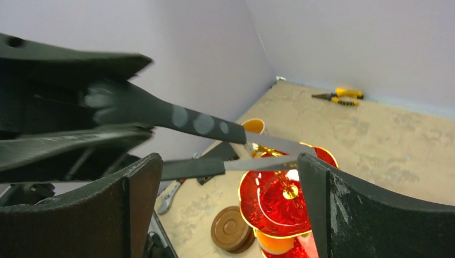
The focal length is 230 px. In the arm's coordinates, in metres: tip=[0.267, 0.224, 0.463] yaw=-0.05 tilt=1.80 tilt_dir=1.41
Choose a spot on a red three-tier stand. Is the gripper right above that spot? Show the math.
Red three-tier stand: at (279, 199)
Going straight down, the gripper lands: below the image
Error right in the image ≈ -0.020 m
Error up in the image ≈ 0.112 m
Image right, in the arm's axes = (cos(yaw), sin(yaw)) = (cos(-0.05), sin(-0.05)) = (0.999, -0.050)
Image up, in the arm's axes = (-sin(yaw), cos(yaw)) = (0.050, 0.999)
Move = error right * image right + error up * image up = -0.020 * (0.999, -0.050) + 0.112 * (0.050, 0.999) = (-0.014, 0.113) m
New position = tip + move = (0.267, 0.224) + (-0.014, 0.113) = (0.253, 0.337) m
Distance to move = sqrt((-0.014)^2 + 0.113^2) = 0.114 m
Lined up (within 0.02 m)? 0.114 >= 0.02, so no
